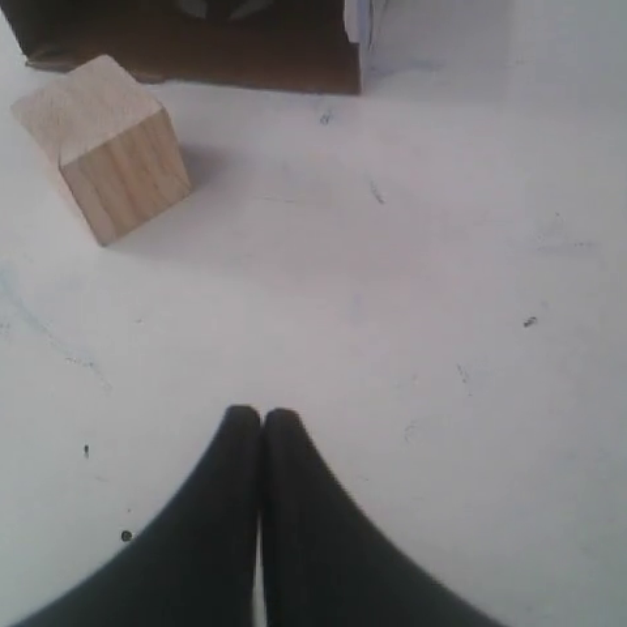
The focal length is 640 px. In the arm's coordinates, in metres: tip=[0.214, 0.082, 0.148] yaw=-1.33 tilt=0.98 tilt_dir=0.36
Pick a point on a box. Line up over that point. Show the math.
Box: pixel (299, 45)
Going straight down, the gripper lands at: (321, 599)
Gap right in the picture ≈ 0.003 m
Gap up in the picture ≈ 0.327 m
Picture right, in the arm's axes = (cos(yaw), sin(yaw)) = (cos(-1.33), sin(-1.33)) = (0.238, -0.971)
Picture up, in the arm's axes = (-sin(yaw), cos(yaw)) = (0.971, 0.238)
Move = gap right × picture right + gap up × picture up = 0.003 × (0.238, -0.971) + 0.327 × (0.971, 0.238) = (0.318, 0.075) m
New position = tip + move = (0.214, 0.082) + (0.318, 0.075) = (0.532, 0.157) m
Length of the move = √(0.318² + 0.075²) = 0.327 m
Lined up to begin with (within 0.02 m)? 0.327 ≥ 0.02, so no
